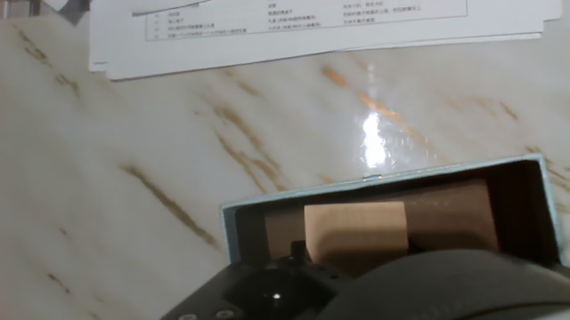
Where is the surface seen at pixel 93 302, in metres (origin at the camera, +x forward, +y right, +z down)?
(0.282, -0.138, 0.098)

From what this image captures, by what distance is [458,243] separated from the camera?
0.241 meters

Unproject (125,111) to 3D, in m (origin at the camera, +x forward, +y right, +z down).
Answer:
(0.287, -0.118, -0.036)

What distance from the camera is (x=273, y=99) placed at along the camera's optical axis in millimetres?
269

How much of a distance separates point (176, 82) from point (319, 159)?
0.373ft

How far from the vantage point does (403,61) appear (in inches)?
10.03

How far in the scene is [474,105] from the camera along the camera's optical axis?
9.69 inches

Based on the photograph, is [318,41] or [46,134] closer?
[318,41]

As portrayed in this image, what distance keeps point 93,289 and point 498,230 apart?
0.267 m

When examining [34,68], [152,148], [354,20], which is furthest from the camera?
[34,68]

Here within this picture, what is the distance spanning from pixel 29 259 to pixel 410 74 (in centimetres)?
29.5

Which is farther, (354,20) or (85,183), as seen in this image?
(85,183)

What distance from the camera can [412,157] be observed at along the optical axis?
0.251 metres

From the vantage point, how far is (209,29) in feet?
0.915

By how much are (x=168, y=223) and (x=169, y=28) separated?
0.136m

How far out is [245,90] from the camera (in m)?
0.272

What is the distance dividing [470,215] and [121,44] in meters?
0.261

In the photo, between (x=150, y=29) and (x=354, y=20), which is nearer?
(x=354, y=20)

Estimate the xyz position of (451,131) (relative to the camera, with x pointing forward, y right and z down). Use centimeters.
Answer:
(24.8, 9.9, -1.9)

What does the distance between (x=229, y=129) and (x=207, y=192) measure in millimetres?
45

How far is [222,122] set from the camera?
0.274 meters

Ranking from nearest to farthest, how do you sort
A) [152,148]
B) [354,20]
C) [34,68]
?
[354,20]
[152,148]
[34,68]

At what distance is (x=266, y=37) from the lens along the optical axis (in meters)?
0.272
